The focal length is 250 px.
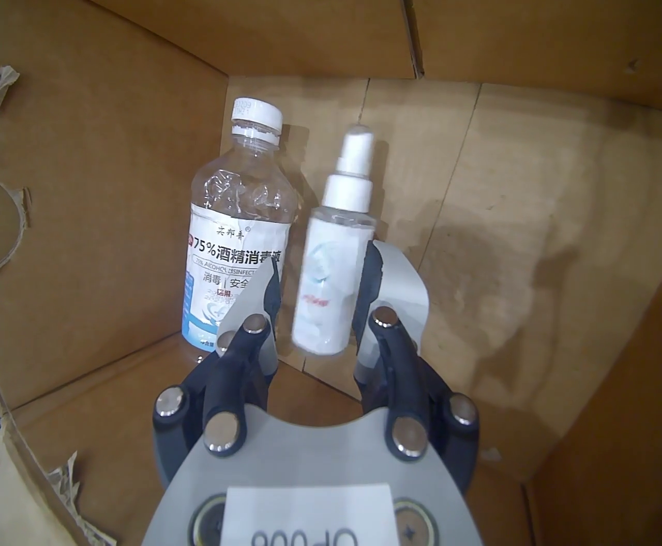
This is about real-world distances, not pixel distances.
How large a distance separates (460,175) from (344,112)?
0.081 metres

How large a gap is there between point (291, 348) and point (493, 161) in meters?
0.191

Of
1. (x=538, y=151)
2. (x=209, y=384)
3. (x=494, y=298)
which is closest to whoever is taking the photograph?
(x=209, y=384)

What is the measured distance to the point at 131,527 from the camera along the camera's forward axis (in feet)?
0.326

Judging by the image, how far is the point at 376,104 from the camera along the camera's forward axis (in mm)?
145

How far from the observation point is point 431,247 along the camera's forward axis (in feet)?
0.480

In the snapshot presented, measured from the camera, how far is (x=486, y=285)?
0.447ft

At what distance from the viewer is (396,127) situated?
142mm

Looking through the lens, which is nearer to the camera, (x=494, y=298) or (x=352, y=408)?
(x=494, y=298)

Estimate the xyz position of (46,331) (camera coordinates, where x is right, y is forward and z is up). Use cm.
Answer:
(-15.6, 13.5, -3.8)

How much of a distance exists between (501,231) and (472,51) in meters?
0.086

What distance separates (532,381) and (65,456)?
0.852 feet

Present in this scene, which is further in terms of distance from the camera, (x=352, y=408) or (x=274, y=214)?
(x=352, y=408)

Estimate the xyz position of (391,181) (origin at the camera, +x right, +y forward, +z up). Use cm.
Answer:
(4.5, 15.0, 5.1)

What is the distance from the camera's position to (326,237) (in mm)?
134

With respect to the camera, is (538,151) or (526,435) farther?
(526,435)

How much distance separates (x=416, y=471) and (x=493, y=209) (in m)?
0.130

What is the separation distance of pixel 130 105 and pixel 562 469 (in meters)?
0.327

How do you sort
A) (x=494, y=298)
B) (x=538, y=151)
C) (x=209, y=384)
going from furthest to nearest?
(x=494, y=298)
(x=538, y=151)
(x=209, y=384)

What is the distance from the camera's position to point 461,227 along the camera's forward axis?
5.40 inches

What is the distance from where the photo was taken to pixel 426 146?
0.137 meters

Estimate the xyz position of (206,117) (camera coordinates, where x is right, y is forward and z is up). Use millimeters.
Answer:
(-86, 186, 113)

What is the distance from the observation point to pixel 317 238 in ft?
0.450
